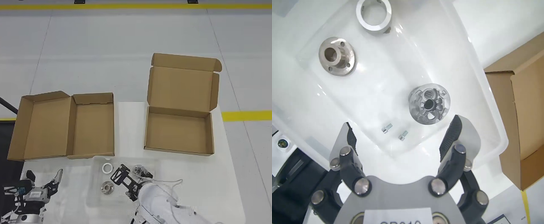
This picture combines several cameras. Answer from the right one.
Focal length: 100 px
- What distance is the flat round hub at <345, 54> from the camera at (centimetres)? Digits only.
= 15.8
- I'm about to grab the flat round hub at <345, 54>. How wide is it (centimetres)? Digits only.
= 5.4
